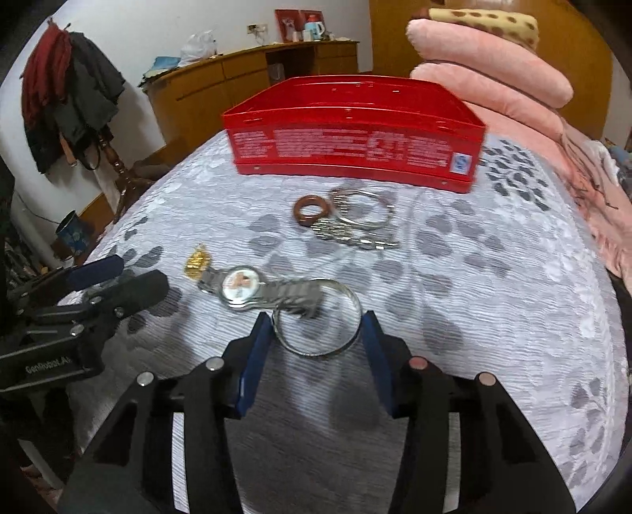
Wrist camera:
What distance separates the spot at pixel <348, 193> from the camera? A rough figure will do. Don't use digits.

Twenty centimetres

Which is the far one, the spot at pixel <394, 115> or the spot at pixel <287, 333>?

The spot at pixel <394, 115>

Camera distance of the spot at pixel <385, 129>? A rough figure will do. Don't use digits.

Seventeen centimetres

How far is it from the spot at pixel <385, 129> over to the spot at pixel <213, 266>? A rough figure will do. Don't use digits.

Seventeen centimetres

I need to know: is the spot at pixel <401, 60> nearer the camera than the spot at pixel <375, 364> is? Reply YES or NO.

NO

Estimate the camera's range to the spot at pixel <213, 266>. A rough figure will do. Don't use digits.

Sixteen centimetres

